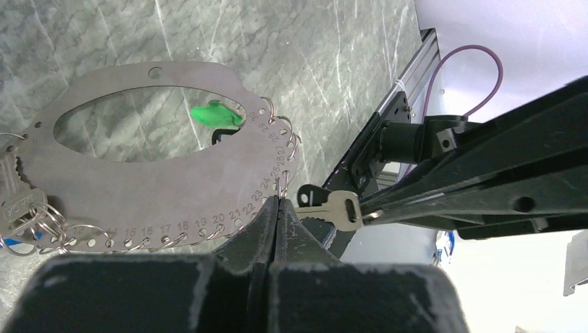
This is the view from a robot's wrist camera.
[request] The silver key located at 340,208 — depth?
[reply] 176 mm
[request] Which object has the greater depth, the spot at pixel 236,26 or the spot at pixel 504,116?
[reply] the spot at pixel 236,26
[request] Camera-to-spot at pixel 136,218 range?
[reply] 157 mm
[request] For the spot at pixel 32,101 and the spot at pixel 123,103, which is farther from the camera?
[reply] the spot at pixel 123,103
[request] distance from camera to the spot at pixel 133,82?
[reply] 201 mm
